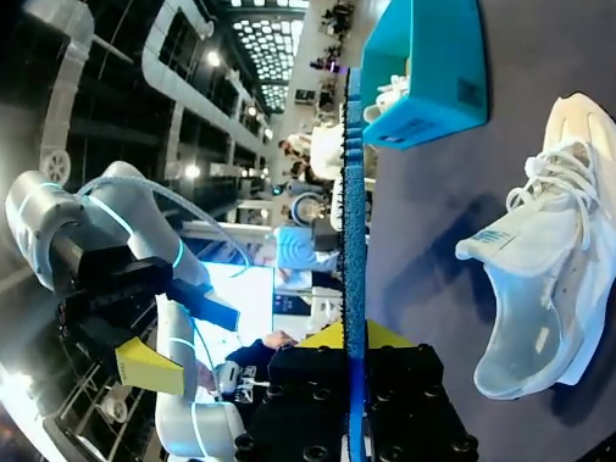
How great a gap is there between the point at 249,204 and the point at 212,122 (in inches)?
108.18

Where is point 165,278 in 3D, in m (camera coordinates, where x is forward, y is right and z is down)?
(0.209, -0.134, 0.043)

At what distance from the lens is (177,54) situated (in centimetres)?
466.5

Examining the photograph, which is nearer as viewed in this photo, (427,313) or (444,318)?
(444,318)

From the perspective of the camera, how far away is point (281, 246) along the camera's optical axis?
3.415 m

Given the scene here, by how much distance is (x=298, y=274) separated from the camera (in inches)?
141.70

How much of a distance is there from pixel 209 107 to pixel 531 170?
795.6cm

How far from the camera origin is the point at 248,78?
7093 millimetres

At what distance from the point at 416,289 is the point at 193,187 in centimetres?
738.5

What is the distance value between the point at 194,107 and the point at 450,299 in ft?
24.464

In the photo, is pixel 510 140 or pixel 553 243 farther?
pixel 510 140

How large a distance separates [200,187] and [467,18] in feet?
25.345

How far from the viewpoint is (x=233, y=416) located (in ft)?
1.289

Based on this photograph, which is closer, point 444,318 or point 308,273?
point 444,318

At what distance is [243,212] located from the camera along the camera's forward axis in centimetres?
756.4

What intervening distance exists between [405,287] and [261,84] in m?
8.342

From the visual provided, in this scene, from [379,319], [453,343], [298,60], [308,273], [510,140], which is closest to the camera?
[510,140]

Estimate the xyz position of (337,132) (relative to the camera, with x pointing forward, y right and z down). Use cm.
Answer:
(210.2, 23.2, -85.7)

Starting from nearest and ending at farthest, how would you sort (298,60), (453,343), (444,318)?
1. (453,343)
2. (444,318)
3. (298,60)

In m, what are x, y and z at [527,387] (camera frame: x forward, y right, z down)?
(0.114, 0.160, 0.126)

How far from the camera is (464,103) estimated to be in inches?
11.34

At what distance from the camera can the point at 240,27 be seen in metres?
5.759

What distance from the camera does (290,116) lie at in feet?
23.274
